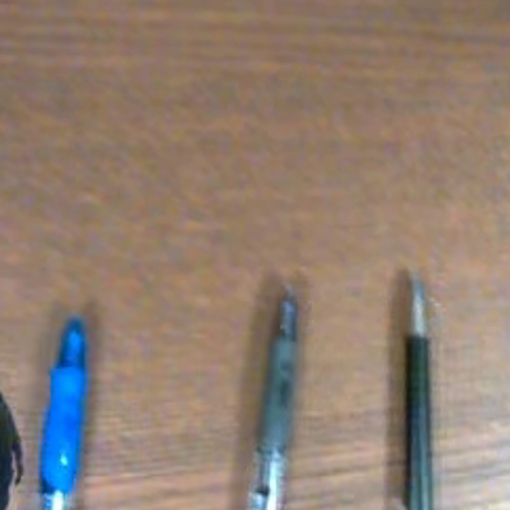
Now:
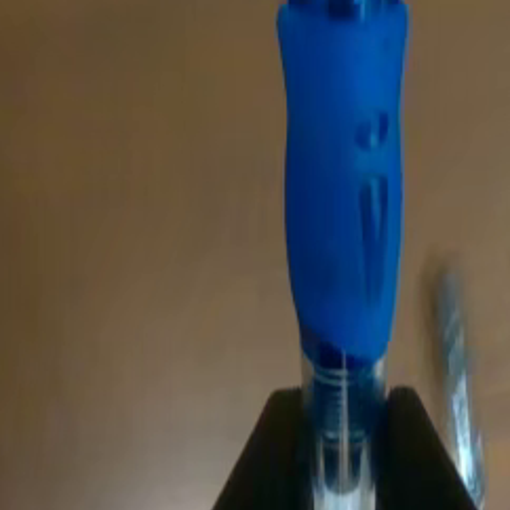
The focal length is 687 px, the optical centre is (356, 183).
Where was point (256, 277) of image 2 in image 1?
[36, 242]
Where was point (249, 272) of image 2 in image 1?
[28, 234]
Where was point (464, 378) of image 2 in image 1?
[295, 444]
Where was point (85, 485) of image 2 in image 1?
out of view
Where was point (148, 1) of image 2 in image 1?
out of view
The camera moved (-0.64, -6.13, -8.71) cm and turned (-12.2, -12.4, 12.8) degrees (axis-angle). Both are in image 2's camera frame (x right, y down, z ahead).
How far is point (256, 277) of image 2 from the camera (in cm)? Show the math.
Same point in image 1: (36, 242)
Lens distortion: small
With the camera's turn undone = (36, 242) rotated by (12.2, 12.4, -12.8) degrees = (206, 145)
Disparity in y = 145 − 277 = -132 px
Pixels from centre = 145 − 183 = -38 px
Depth = (focal length × move down − pixels from centre × move ahead) / disparity = (687 × (-6.13) − (-38) × (-8.71)) / (-132) = (-4211.31 − 330.98) / (-132) = -4542.29 / (-132) = 34.4 cm
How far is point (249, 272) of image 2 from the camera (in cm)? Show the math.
Same point in image 1: (28, 234)
Lens distortion: small
With the camera's turn undone = (28, 234) rotated by (12.2, 12.4, -12.8) degrees = (198, 140)
Disparity in y = 140 − 272 = -132 px
Pixels from centre = 140 − 183 = -43 px
Depth = (focal length × move down − pixels from centre × move ahead) / disparity = (687 × (-6.13) − (-43) × (-8.71)) / (-132) = (-4211.31 − 374.53) / (-132) = -4585.84 / (-132) = 34.7 cm
